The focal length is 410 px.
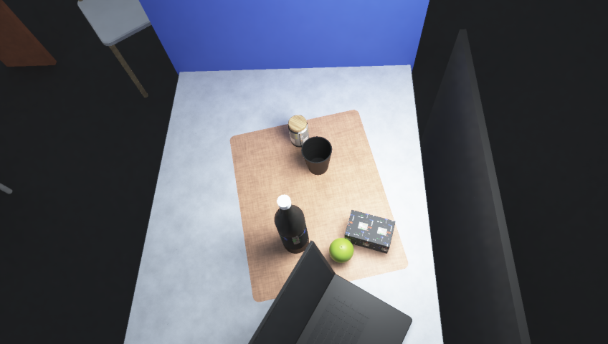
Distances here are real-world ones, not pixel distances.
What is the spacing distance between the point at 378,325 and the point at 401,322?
0.059 meters

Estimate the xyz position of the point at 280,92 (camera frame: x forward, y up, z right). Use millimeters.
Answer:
(1429, 280, -82)

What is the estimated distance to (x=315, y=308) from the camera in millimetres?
1080

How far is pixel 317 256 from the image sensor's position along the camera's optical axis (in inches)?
39.26

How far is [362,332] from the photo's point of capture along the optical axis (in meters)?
1.049

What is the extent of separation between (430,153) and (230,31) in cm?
95.9

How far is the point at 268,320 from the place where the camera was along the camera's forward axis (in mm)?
893

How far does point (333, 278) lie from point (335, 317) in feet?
0.336

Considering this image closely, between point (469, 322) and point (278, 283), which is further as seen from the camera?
point (469, 322)

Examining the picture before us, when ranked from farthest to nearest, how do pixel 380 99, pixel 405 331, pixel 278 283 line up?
pixel 380 99 > pixel 278 283 > pixel 405 331

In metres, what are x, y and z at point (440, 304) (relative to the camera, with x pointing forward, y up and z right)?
(1.596, -0.517, 0.534)

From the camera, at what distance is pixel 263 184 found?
1.272 m

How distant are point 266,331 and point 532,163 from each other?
177.3 cm

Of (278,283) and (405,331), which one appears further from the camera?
(278,283)

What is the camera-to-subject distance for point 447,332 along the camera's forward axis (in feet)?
4.910

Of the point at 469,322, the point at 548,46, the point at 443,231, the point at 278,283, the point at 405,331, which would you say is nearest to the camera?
the point at 405,331

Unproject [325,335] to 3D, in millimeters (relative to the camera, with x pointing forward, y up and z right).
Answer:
(1051, -420, 54)

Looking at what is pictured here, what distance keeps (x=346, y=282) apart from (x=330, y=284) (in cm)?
4.3

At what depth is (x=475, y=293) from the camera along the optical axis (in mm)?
1196

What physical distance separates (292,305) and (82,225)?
1.611 metres

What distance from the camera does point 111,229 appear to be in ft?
6.886

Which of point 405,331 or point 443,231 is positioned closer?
point 405,331

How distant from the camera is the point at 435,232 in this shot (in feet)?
5.462
